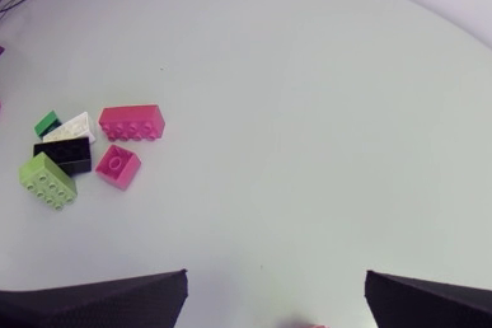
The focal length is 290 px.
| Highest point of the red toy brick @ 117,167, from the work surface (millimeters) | 23 |
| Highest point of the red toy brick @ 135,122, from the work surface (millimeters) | 31 |
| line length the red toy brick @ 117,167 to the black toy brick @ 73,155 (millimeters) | 59 |
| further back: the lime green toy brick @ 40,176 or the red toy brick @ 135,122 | red toy brick |
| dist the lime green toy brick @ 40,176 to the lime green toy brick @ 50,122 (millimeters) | 101 |
